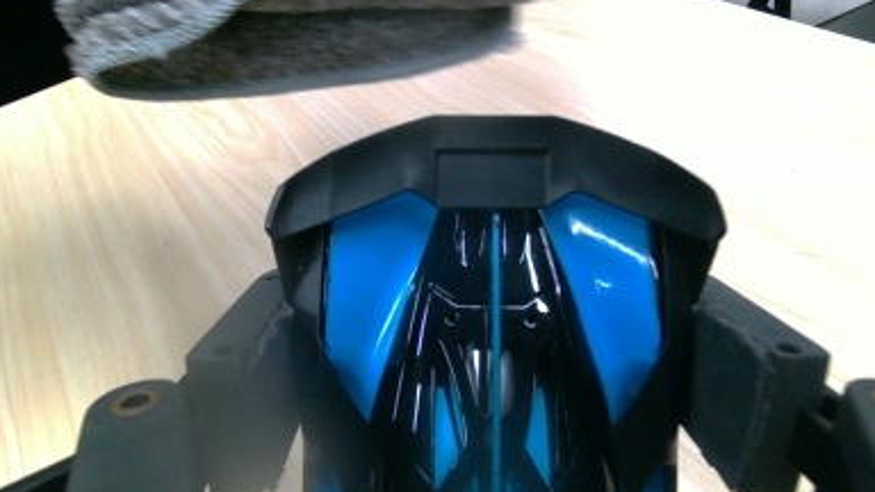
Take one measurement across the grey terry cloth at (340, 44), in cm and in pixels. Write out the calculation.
Real span: about 13.1 cm
Edges: (74, 44), (500, 44)
Span in the image = 500 - 74 = 426 px
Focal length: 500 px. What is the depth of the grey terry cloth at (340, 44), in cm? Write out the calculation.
Depth = focal length * real span / span in the image = 500 * 13.1 / 426 = 15.4 cm
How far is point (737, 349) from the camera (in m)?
0.068
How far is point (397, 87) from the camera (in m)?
0.350
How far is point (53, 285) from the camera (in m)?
0.267
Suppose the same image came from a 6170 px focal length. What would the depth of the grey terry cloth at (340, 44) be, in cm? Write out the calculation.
Depth = focal length * real span / span in the image = 6170 * 13.1 / 426 = 189.7 cm
